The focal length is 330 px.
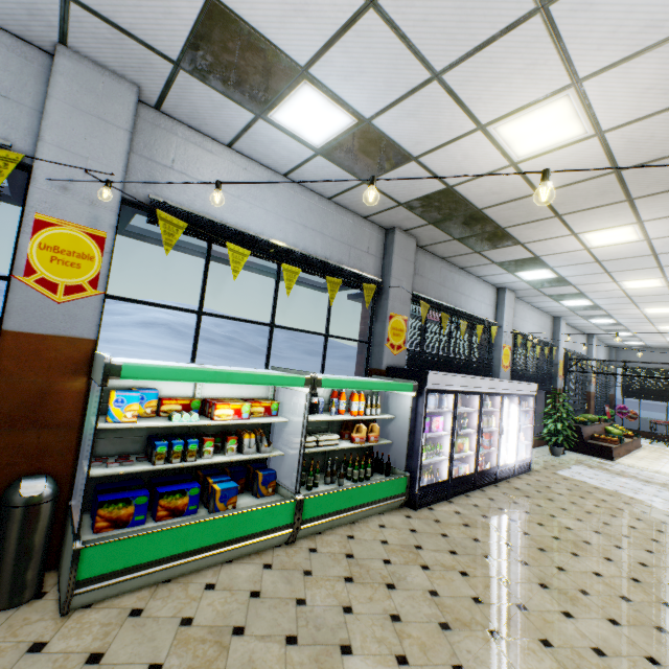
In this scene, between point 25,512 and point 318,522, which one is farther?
point 318,522

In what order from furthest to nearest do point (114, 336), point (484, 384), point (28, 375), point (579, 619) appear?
point (114, 336) → point (484, 384) → point (579, 619) → point (28, 375)

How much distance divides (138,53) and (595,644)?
22.8 feet

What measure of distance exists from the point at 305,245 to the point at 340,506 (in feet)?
12.8

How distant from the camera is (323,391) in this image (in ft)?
17.7

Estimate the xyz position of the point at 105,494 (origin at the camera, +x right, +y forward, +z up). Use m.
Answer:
(-2.18, 3.18, -1.53)

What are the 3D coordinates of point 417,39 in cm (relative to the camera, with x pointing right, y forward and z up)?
(69, 279, 246)

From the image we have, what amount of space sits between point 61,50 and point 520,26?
13.6 feet

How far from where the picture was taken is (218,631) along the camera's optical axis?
2.71m

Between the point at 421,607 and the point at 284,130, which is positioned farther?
the point at 284,130

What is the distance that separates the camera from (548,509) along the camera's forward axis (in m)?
6.19

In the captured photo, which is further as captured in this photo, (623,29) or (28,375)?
(28,375)

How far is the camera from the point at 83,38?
312 cm

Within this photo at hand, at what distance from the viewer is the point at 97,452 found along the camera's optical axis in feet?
11.3

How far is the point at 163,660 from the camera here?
2412 mm

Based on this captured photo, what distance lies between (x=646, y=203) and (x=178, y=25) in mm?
6173

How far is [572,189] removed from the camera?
183 inches

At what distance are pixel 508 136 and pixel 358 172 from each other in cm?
194

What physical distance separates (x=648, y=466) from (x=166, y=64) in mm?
15893

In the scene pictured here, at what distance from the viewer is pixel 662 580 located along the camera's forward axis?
13.8ft

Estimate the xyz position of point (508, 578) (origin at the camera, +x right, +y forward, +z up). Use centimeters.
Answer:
(202, 388, -283)

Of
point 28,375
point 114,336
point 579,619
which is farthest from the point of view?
point 114,336

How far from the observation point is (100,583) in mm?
2789
